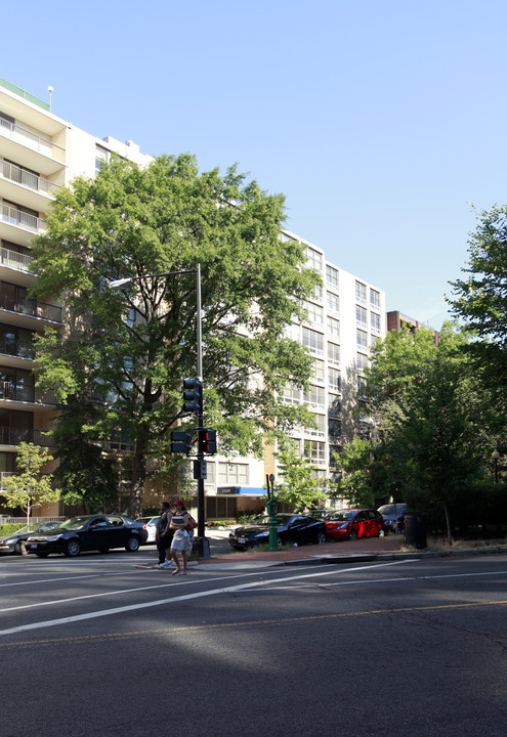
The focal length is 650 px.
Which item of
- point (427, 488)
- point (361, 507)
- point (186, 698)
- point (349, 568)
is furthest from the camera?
point (361, 507)

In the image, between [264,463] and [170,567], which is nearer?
[170,567]

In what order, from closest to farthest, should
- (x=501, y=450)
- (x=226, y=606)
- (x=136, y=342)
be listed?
(x=226, y=606), (x=136, y=342), (x=501, y=450)

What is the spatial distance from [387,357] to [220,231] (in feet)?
101

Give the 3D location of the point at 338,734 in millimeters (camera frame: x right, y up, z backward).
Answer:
(562, -2421, -4324)

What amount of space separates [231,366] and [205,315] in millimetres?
3161

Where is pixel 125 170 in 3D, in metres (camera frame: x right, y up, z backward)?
(-6.72, 10.41, -34.34)

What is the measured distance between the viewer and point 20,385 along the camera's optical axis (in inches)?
1439

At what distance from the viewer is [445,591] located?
10.7m

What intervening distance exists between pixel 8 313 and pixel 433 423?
23688 mm

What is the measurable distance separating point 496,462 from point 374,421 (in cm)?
2722

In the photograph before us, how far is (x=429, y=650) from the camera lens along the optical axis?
6.61 meters

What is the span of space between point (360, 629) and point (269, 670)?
2153mm

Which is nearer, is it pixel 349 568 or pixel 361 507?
pixel 349 568

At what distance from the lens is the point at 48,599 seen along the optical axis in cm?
1088

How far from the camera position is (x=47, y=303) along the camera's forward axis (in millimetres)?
37656

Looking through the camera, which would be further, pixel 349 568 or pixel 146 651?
pixel 349 568

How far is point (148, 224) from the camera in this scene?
31.3 meters

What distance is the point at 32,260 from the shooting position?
112 ft

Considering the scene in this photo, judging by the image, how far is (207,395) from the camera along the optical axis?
30.2 meters

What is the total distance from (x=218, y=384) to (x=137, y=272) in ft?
22.9

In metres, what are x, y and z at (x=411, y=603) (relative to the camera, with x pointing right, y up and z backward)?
(2.27, -3.38, -9.41)

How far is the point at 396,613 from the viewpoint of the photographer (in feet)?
28.4
